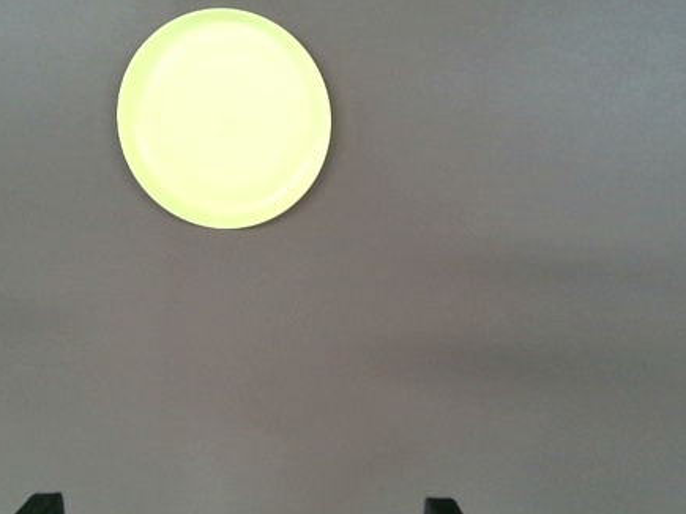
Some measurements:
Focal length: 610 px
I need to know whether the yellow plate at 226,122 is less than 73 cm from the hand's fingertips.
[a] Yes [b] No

[a]

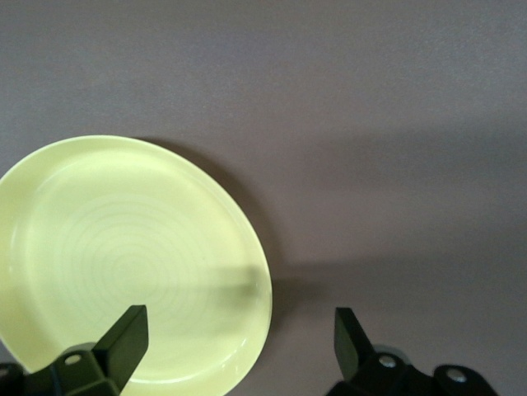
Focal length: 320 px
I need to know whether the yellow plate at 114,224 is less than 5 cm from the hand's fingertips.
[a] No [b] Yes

[a]

